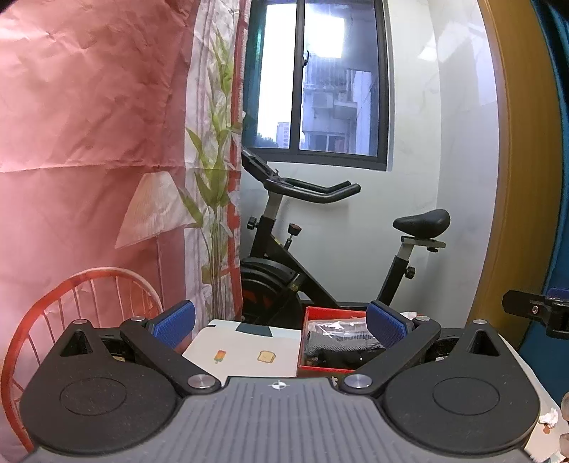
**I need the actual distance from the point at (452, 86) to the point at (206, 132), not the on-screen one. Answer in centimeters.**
Around 113.5 cm.

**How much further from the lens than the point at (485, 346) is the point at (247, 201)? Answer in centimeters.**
Around 128.0 cm.

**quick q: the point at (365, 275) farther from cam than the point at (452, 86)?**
Yep.

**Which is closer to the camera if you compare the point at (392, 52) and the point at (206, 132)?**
The point at (206, 132).

